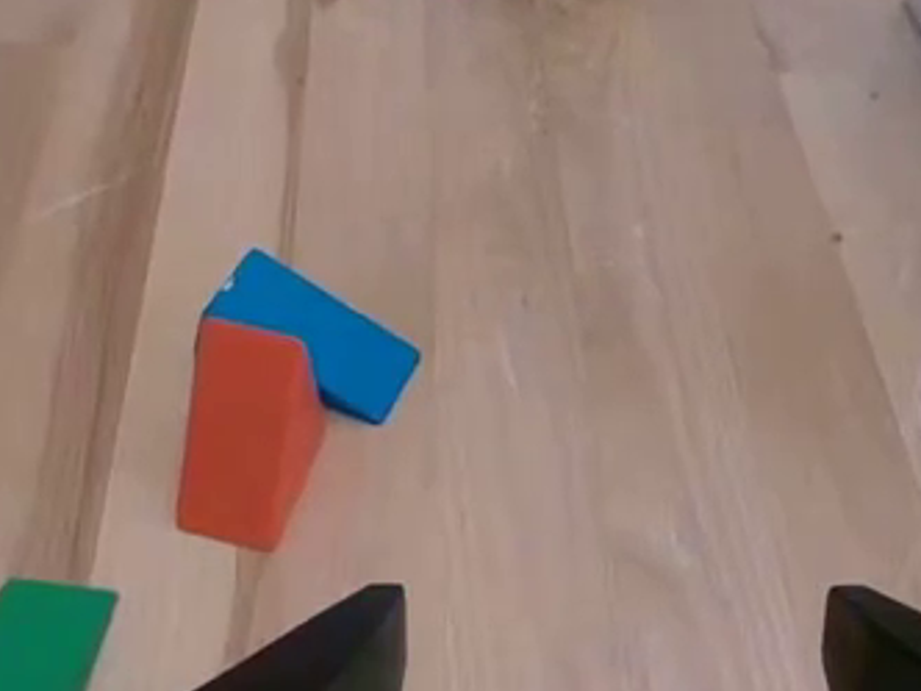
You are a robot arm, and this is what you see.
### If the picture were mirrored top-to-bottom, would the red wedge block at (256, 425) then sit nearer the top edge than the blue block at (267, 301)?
yes

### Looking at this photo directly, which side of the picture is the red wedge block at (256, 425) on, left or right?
left

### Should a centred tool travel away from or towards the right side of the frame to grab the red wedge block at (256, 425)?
away from

